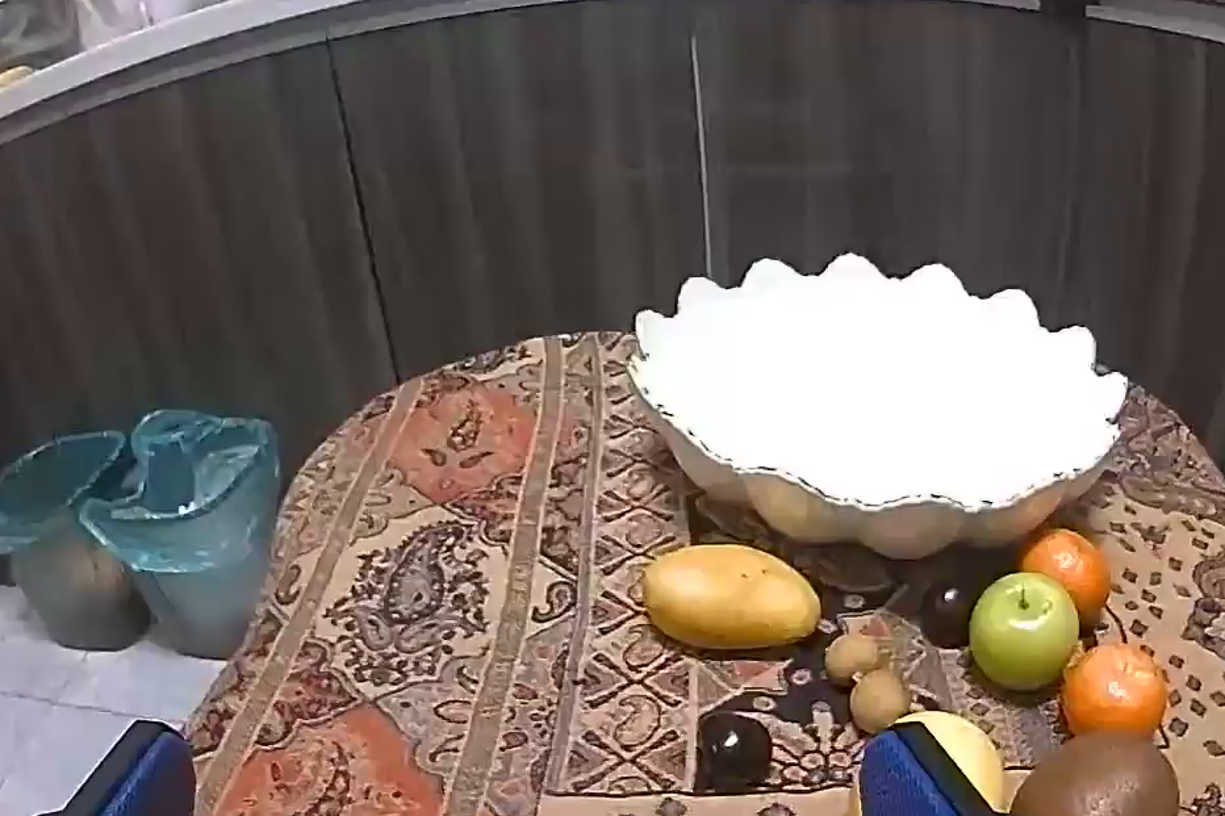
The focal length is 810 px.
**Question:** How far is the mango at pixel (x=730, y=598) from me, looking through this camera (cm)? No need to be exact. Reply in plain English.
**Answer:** Measured from the camera, the mango at pixel (x=730, y=598) is 33 centimeters away.

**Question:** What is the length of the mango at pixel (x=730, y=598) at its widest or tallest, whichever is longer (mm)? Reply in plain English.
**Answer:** In the real world, the longest dimension of the mango at pixel (x=730, y=598) is about 75 millimeters.

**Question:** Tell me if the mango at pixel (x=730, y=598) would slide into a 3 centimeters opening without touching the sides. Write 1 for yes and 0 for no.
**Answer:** 0

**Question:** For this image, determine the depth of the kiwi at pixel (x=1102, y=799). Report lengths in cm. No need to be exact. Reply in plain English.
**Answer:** The camera is separated from the kiwi at pixel (x=1102, y=799) by 20 centimeters.

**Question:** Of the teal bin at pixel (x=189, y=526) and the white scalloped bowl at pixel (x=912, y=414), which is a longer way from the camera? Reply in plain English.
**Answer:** Between the teal bin at pixel (x=189, y=526) and the white scalloped bowl at pixel (x=912, y=414), the one lying at greater depth is the teal bin.

